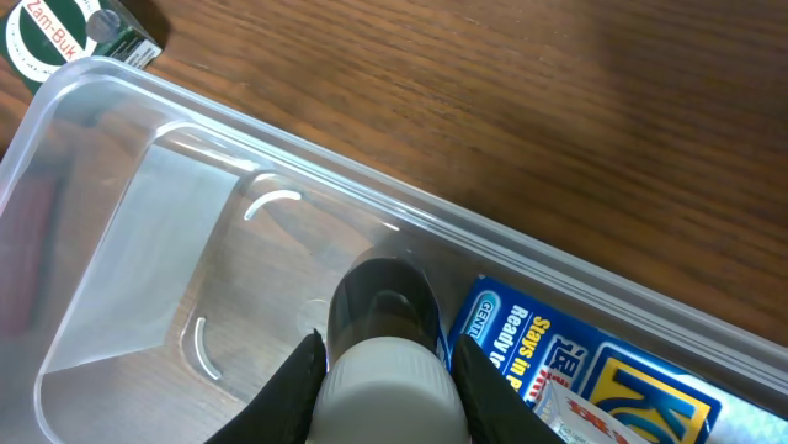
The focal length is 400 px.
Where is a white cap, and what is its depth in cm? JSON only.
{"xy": [389, 402], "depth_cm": 7.0}
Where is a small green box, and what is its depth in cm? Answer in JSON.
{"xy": [58, 31], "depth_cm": 19.9}
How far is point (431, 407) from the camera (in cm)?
7.0
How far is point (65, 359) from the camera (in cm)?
14.5
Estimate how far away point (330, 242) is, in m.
0.194
